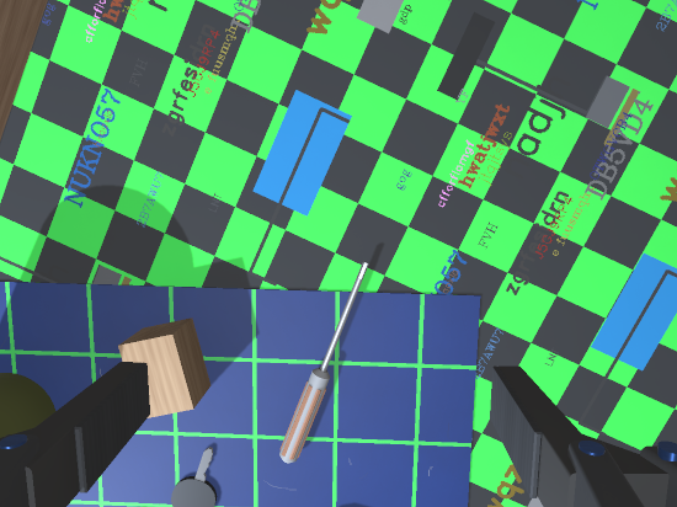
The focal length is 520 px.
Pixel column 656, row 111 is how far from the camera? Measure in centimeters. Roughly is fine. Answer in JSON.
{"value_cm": 27}

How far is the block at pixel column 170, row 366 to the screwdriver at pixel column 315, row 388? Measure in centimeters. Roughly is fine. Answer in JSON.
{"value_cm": 8}

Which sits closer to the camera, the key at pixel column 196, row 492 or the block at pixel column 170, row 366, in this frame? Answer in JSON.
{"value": "block"}

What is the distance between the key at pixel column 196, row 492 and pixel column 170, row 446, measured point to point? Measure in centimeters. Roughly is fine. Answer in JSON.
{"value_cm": 3}

